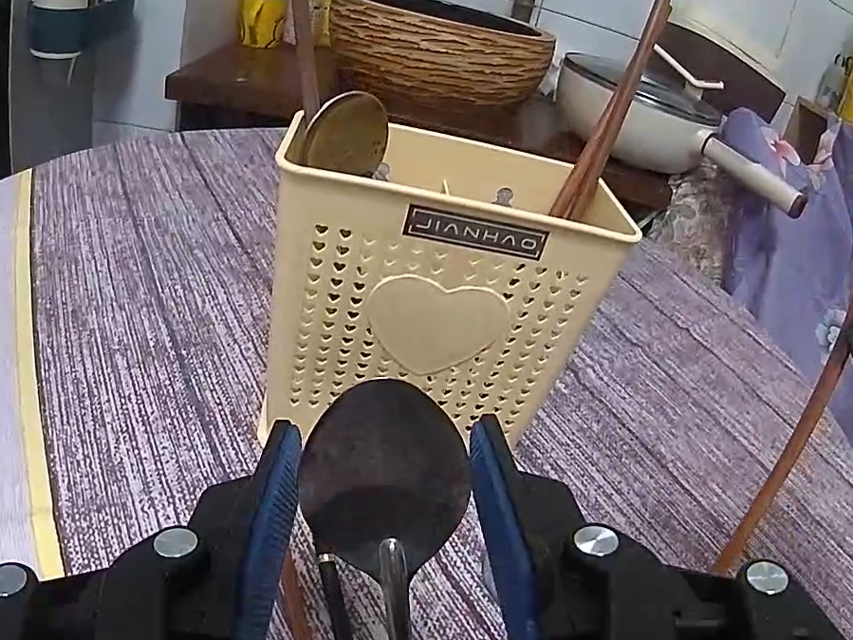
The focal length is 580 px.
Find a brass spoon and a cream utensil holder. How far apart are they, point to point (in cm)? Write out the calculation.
Brass spoon: pixel (346, 136), depth ≈ 23.8 cm
Cream utensil holder: pixel (441, 292), depth ≈ 22.1 cm
Difference in the image plane ≈ 7.5 cm
Depth difference = 23.8 - 22.1 = 1.7 cm
Distance = √(difference in the image plane² + depth difference²) = √(7.5² + 1.7²) = 7.7 cm
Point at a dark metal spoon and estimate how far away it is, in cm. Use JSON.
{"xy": [384, 473], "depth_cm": 11.0}
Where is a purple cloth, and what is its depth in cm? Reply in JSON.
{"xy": [157, 311], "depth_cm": 34.4}
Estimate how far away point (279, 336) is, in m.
0.239
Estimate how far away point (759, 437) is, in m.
0.358
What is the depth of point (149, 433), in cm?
26.9
